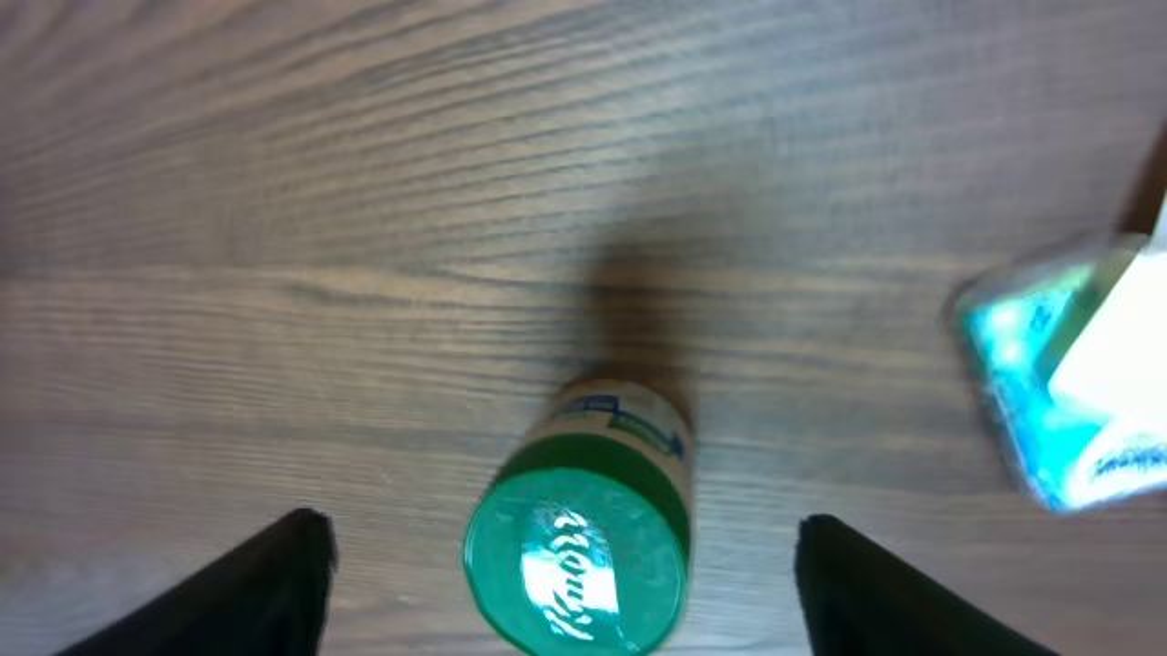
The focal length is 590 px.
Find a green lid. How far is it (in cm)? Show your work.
Position in the image: (577, 536)
Endpoints: (465, 545), (686, 545)
Size in the image = 686 - 465 = 221 px
Actual size ~ 5.9 cm
Depth = focal length * actual size / size in the image = 590 * 5.9 / 221 = 15.8 cm
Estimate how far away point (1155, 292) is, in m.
0.164
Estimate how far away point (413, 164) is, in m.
0.239
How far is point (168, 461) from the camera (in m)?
0.297
